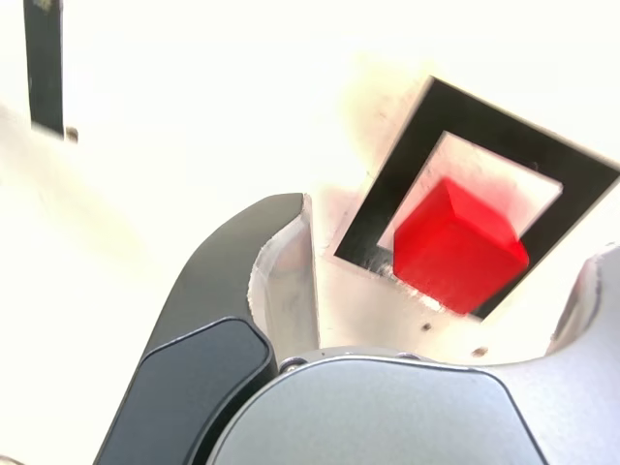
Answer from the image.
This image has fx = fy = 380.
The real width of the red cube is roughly 54 millimetres.
